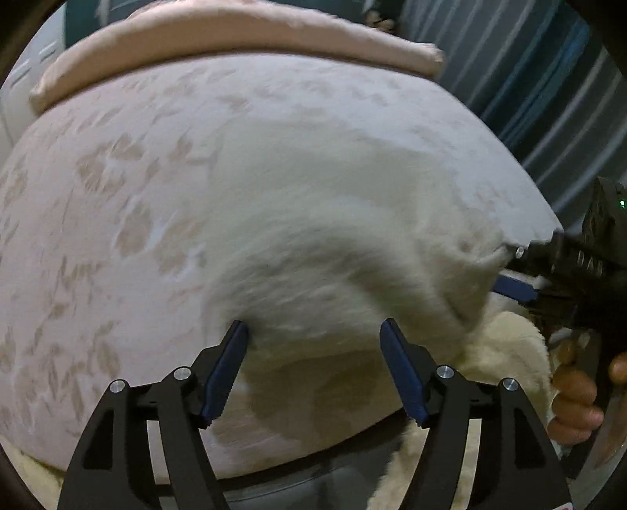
[request] Which is nearest the camera out of the pale leaf-pattern cover at <117, 188> and point <140, 377>? Answer in a sentence.
[reply] The nearer one is point <140, 377>.
[request] Camera distance of point <158, 308>? (Unit: m) Tell me briefly.
[reply] 0.16 m from the camera.
[request] closer to camera: point <303, 105> or point <197, 135>? Answer in a sentence.
[reply] Pretty sure it's point <197, 135>.
